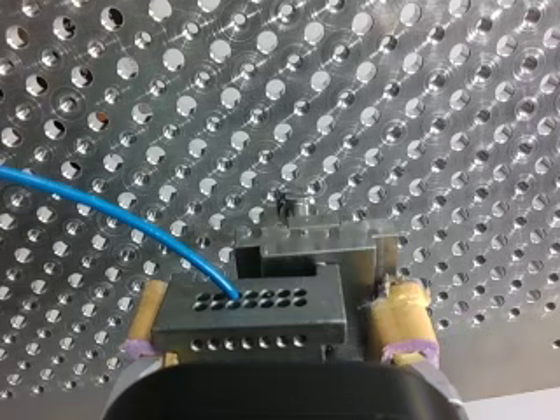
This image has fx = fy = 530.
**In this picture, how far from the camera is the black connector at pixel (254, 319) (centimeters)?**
11.3 cm

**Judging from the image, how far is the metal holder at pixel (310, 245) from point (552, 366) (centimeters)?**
26.0 cm

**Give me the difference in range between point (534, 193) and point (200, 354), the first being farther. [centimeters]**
14.6 cm

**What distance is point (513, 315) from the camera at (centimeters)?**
29.8 cm

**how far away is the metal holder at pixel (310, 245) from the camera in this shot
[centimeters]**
12.9 cm

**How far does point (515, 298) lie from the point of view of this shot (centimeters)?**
29.2 cm

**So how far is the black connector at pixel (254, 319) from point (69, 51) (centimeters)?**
16.2 cm

